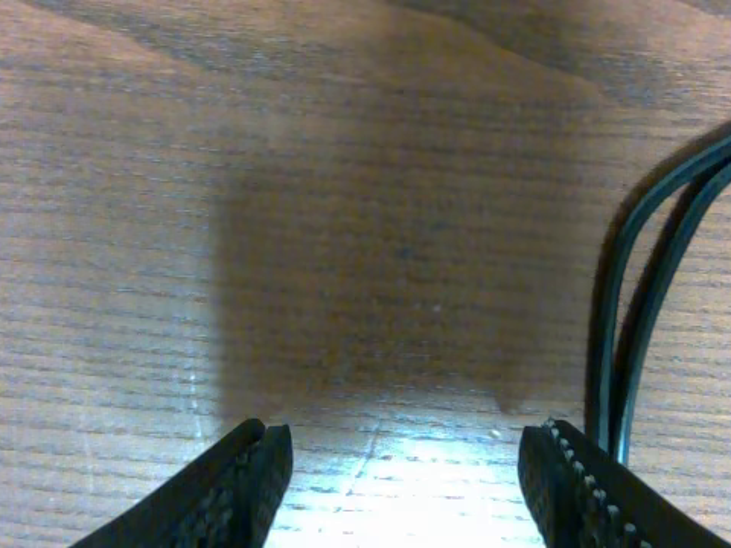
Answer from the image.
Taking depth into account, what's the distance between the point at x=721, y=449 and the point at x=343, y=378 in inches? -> 3.5 in
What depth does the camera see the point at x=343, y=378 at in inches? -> 4.2 in
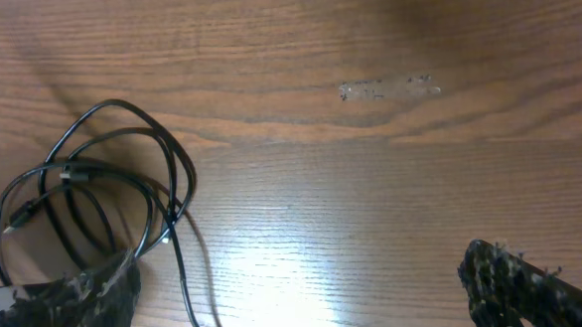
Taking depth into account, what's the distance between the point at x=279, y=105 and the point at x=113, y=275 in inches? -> 8.6 in
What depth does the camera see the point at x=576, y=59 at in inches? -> 9.6 in
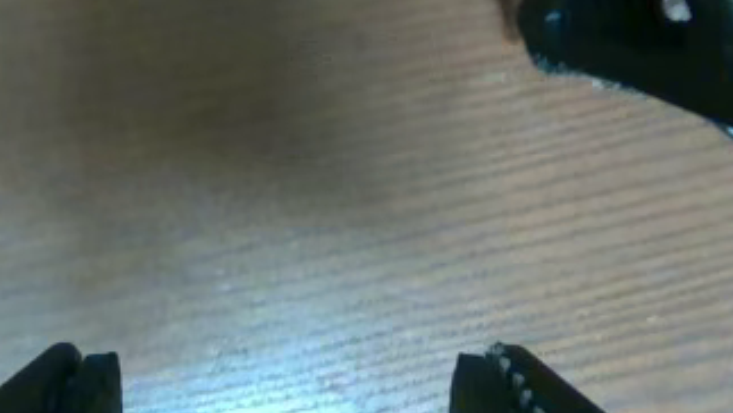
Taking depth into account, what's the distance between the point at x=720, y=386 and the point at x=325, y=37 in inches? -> 5.5 in
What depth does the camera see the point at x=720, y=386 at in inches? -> 8.4 in
